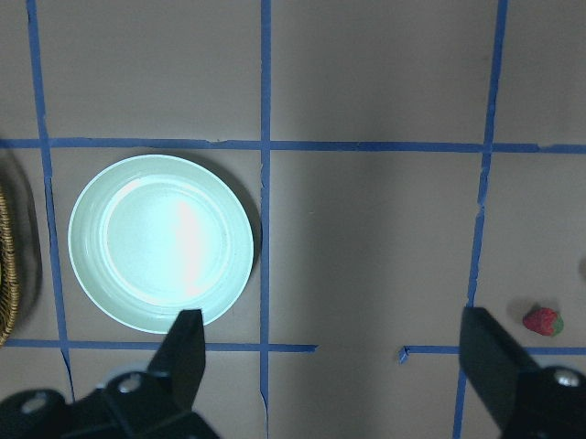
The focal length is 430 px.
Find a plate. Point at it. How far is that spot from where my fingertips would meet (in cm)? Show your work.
Where the fingertips would meet: at (331, 321), depth ~ 15.9 cm
Plate: at (159, 237), depth ~ 47.5 cm
Forward = object depth - fingertip depth = 47.5 - 15.9 = 31.6 cm
Right of the fingertips ~ -16.8 cm
Down from the fingertips ~ -1.7 cm
Total distance = sqrt(forward**2 + right**2 + down**2) = sqrt(31.6**2 + (-16.8)**2 + (-1.7)**2) = 35.8 cm
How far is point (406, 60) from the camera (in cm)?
44.1
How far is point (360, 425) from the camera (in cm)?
52.6
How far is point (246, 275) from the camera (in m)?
0.470
